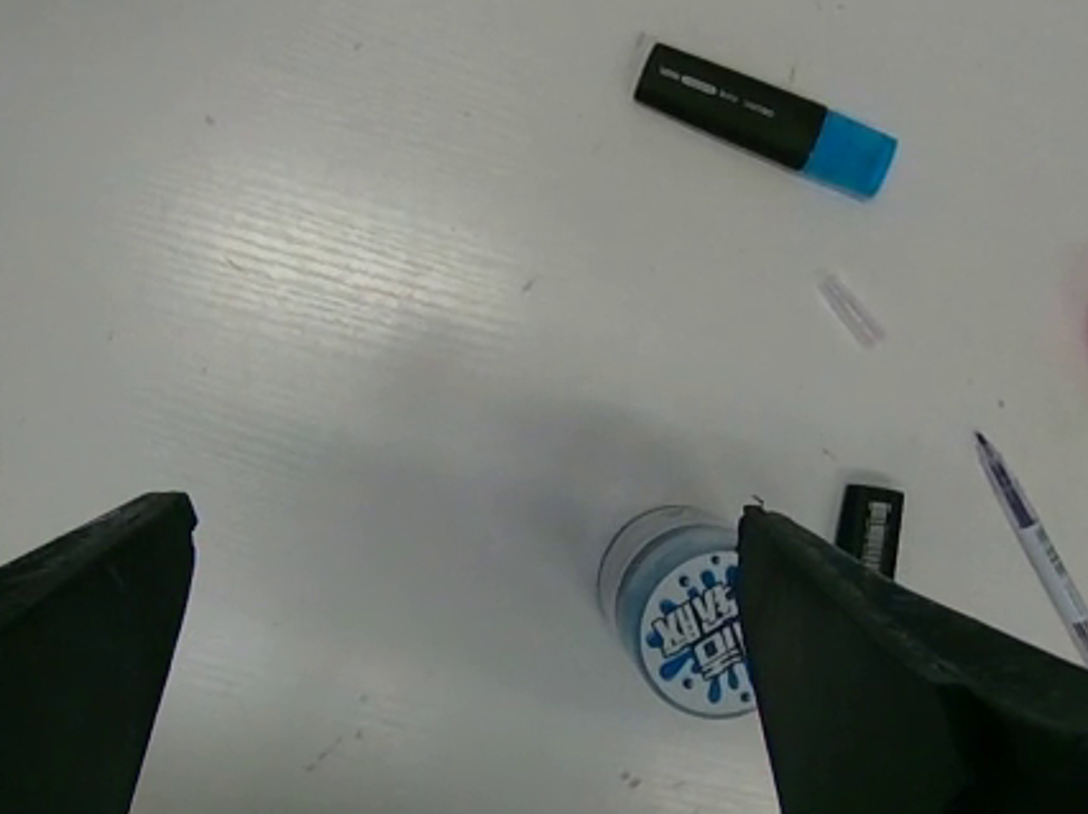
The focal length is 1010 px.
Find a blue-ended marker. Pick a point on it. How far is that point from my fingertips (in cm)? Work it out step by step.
Where the fingertips would meet: at (457, 524), depth ≈ 14.9 cm
Blue-ended marker: at (757, 116), depth ≈ 39.1 cm
Ahead = object depth − fingertip depth = 39.1 − 14.9 = 24.2 cm
Right of the fingertips ≈ 10.7 cm
Down from the fingertips ≈ -13.2 cm
Distance = √(ahead² + right² + down²) = √(24.2² + 10.7² + (-13.2)²) = 29.6 cm
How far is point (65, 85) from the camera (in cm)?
38.6
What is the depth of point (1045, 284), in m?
0.420
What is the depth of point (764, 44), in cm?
40.4
